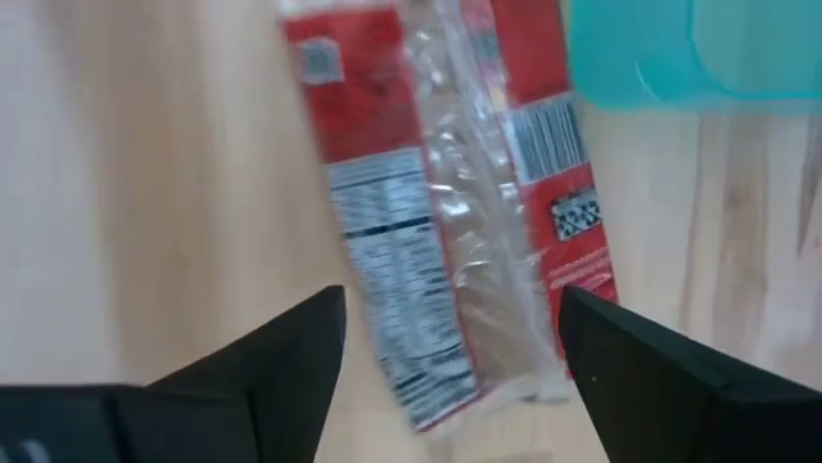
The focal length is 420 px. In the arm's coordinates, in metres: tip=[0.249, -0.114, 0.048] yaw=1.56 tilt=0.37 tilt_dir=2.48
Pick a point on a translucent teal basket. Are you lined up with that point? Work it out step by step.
Translucent teal basket: pixel (760, 71)
Where the gripper would land: (426, 283)
Gap right in the image ≈ 0.166 m
Gap up in the image ≈ 0.090 m
Image right, in the arm's axes = (cos(yaw), sin(yaw)) = (cos(1.56), sin(1.56)) = (0.011, 1.000)
Image up, in the arm's axes = (-sin(yaw), cos(yaw)) = (-1.000, 0.011)
Move = gap right · image right + gap up · image up = 0.166 · (0.011, 1.000) + 0.090 · (-1.000, 0.011) = (-0.088, 0.167) m
Target = tip + move = (0.249, -0.114) + (-0.088, 0.167) = (0.161, 0.053) m
Length of the move = √((-0.088)² + 0.167²) = 0.189 m
Lined up (within 0.02 m)? 0.189 ≥ 0.02, so no
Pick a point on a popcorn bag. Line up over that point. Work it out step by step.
Popcorn bag: pixel (406, 211)
Where the gripper would land: (426, 283)
Gap right in the image ≈ -0.006 m
Gap up in the image ≈ 0.024 m
Image right, in the arm's axes = (cos(yaw), sin(yaw)) = (cos(1.56), sin(1.56)) = (0.011, 1.000)
Image up, in the arm's axes = (-sin(yaw), cos(yaw)) = (-1.000, 0.011)
Move = gap right · image right + gap up · image up = -0.006 · (0.011, 1.000) + 0.024 · (-1.000, 0.011) = (-0.024, -0.006) m
Target = tip + move = (0.249, -0.114) + (-0.024, -0.006) = (0.225, -0.120) m
Length of the move = √((-0.024)² + (-0.006)²) = 0.025 m
Lined up before the move (within 0.02 m)? 0.025 ≥ 0.02, so no
